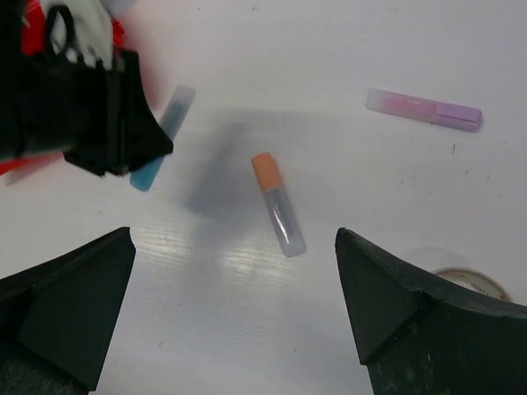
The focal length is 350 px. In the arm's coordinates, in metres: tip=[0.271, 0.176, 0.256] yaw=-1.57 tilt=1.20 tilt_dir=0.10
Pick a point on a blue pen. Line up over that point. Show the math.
Blue pen: at (142, 178)
Spot straight below the gripper: (299, 278)
Gap right in the picture: about -0.142 m
Gap up in the picture: about 0.093 m
Picture right, in the arm's axes = (cos(yaw), sin(yaw)) = (cos(-1.57), sin(-1.57)) = (0.001, -1.000)
Picture up, in the arm's axes = (-sin(yaw), cos(yaw)) = (1.000, 0.001)
Move = gap right * picture right + gap up * picture up = -0.142 * (0.001, -1.000) + 0.093 * (1.000, 0.001) = (0.093, 0.142) m
Goal = tip + move = (0.271, 0.176) + (0.093, 0.142) = (0.364, 0.318) m
Distance to move = sqrt(0.093^2 + 0.142^2) = 0.170 m
Already lined up (within 0.02 m)? 0.170 >= 0.02, so no
